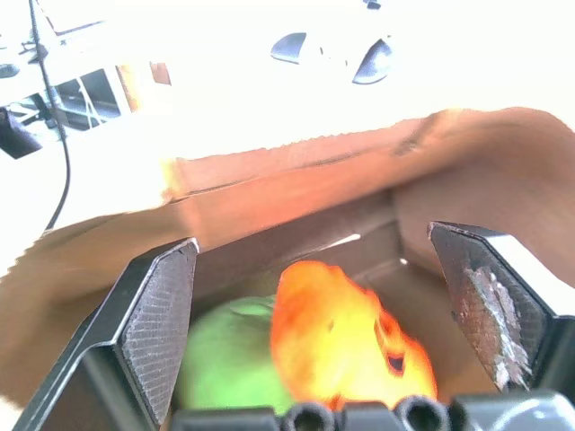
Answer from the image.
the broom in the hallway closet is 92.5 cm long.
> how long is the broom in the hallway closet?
the broom is 92.5 cm long.
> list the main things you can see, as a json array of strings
["gripper fingers", "brown container", "orange soft-looking object", "green soft-looking object", "dark cable"]
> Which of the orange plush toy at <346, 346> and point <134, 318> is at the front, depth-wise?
Point <134, 318>
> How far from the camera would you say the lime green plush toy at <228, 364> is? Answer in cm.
17.3 cm
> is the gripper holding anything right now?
no, it's empty
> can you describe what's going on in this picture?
an open gripper with two dark, textured fingers is pointing into a brown container that looks like cardboard or paper. inside are a bright orange, soft-looking object and a green one next to it. the background is very overexposed, with a dark cable and some equipment at the upper left.
